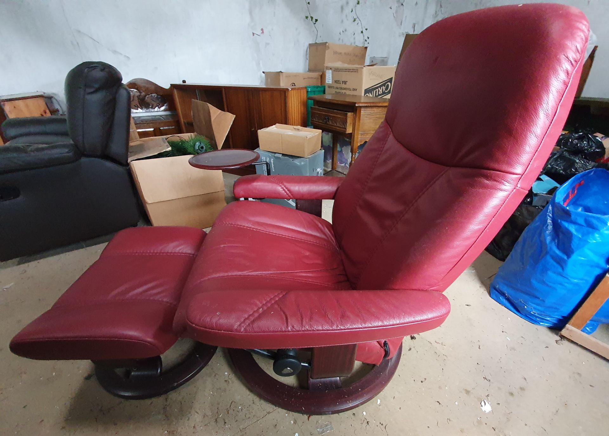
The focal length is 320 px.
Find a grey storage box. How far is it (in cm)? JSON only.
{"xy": [290, 168], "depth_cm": 166.2}
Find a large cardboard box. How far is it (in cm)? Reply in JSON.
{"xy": [178, 176], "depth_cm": 151.5}
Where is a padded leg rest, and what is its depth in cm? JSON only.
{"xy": [118, 300], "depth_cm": 87.5}
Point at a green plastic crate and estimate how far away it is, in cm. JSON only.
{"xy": [310, 102], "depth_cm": 213.7}
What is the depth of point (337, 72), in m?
2.104
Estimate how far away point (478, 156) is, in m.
0.670
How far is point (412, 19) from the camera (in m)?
2.964
